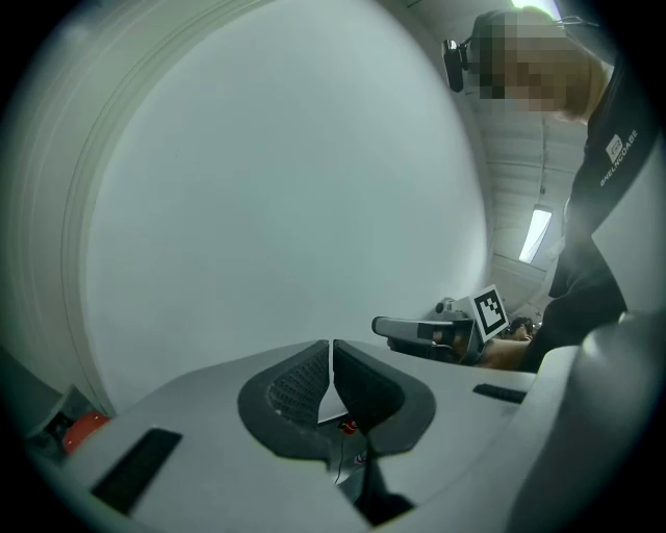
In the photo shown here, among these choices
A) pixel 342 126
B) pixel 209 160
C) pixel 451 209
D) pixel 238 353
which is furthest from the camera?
pixel 451 209

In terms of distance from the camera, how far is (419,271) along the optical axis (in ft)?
2.25

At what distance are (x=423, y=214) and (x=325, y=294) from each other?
1.650 ft

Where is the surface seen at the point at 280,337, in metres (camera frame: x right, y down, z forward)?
(-0.156, 0.211, 0.423)

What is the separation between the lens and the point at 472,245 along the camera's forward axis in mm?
1046

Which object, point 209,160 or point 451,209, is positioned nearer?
point 209,160

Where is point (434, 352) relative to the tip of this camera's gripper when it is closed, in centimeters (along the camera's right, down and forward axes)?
(12.5, 6.2, 6.2)

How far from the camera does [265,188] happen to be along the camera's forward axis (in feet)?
0.97

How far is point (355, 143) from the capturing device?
1.154ft

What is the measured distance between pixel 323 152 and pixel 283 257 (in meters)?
0.27

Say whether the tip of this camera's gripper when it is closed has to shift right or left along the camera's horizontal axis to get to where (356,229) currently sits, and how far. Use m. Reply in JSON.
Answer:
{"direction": "right", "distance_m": 0.056}

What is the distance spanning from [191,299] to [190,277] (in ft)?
0.18

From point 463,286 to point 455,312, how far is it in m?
1.40

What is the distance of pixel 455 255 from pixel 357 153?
0.92 meters

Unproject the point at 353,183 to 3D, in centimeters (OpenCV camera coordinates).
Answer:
(5.2, -21.9, 38.9)

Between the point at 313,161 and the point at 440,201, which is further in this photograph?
the point at 440,201

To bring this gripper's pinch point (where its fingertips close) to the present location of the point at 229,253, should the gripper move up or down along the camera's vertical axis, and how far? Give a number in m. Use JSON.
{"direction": "up", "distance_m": 0.080}

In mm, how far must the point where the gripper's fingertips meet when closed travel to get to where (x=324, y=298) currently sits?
352

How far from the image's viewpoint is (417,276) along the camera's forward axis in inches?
27.18

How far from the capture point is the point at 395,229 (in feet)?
1.70

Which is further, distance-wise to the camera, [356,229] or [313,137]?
[356,229]

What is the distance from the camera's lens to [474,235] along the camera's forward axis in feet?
3.35

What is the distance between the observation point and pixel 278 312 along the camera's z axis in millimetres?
397

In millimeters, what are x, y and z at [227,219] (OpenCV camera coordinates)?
(-216, -95, 277)

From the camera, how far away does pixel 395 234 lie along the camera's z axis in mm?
528

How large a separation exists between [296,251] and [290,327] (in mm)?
224

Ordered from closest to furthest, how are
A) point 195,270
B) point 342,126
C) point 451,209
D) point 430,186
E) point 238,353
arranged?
point 195,270, point 342,126, point 238,353, point 430,186, point 451,209
